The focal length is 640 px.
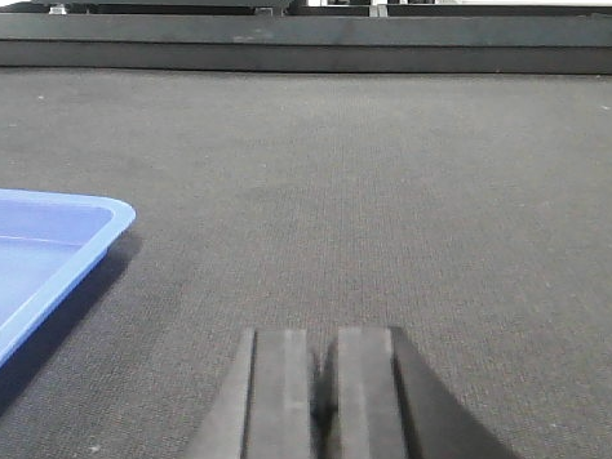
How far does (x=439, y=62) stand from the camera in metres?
0.940

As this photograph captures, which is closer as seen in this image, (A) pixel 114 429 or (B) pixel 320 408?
(B) pixel 320 408

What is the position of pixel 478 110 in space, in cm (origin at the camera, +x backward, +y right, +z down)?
(-77.8, 21.2, -14.7)

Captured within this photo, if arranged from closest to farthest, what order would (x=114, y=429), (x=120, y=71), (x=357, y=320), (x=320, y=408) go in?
(x=320, y=408) < (x=114, y=429) < (x=357, y=320) < (x=120, y=71)

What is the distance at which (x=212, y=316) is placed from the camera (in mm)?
390

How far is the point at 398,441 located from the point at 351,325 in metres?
0.299

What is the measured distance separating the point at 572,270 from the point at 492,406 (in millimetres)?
158

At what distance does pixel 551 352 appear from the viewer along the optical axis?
35.7 centimetres

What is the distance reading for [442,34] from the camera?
925mm

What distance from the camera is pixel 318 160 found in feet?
2.059

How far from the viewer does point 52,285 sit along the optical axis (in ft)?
1.207

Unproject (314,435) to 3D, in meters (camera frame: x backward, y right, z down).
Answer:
(-0.086, 0.001, 0.027)

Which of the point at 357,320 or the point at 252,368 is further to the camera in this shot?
the point at 357,320

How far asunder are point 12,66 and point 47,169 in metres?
0.463

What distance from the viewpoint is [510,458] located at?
0.082m

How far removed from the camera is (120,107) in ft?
2.573

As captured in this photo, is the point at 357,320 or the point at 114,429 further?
the point at 357,320

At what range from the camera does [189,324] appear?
0.384 metres

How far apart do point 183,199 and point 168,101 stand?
1.009 ft

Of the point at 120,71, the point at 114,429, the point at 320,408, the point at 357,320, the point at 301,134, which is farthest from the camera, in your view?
the point at 120,71

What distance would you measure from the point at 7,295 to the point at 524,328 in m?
0.318

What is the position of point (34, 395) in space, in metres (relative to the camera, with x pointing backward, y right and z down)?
(-0.332, -0.137, 0.083)

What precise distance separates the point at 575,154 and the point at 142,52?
2.041ft
